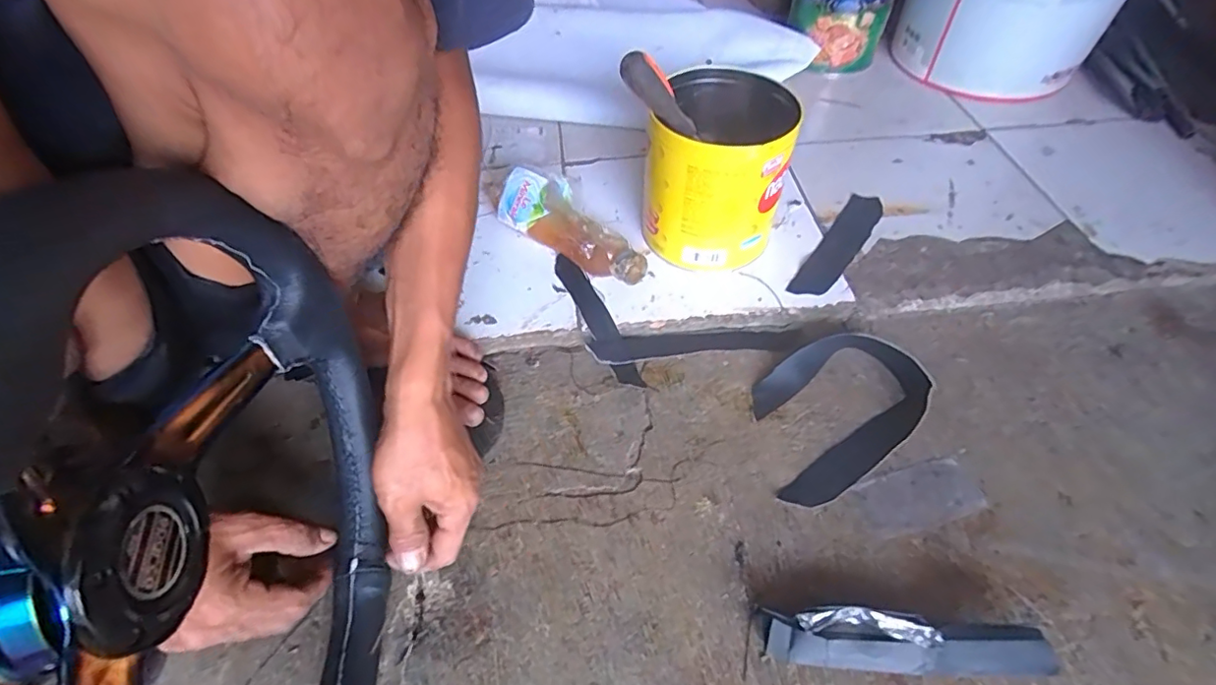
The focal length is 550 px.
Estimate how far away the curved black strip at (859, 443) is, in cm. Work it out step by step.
Edges: (776, 496), (925, 371)
Real size ≈ 18.1 cm
Size in pixels = √((925 - 776)² + (496 - 371)²) = 194 px
Distance from the camera = focal length · real size / size in pixels = 550 · 18.1 / 194 = 51.3 cm
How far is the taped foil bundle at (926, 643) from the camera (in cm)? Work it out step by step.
Edges: (762, 630), (1057, 657)
Real size ≈ 20.9 cm
Size in pixels = √((1057 - 762)² + (657 - 630)²) = 296 px
Distance from the camera = focal length · real size / size in pixels = 550 · 20.9 / 296 = 38.8 cm
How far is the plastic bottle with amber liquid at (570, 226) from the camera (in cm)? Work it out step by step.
Edges: (503, 182), (647, 268)
Real size ≈ 19.0 cm
Size in pixels = √((647 - 503)² + (268 - 182)²) = 168 px
Distance from the camera = focal length · real size / size in pixels = 550 · 19.0 / 168 = 62.2 cm
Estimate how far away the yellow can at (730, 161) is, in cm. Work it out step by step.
Edges: (722, 68), (722, 270)
Real size ≈ 22.0 cm
Size in pixels = 270 - 68 = 202 px
Distance from the camera = focal length · real size / size in pixels = 550 · 22.0 / 202 = 59.9 cm
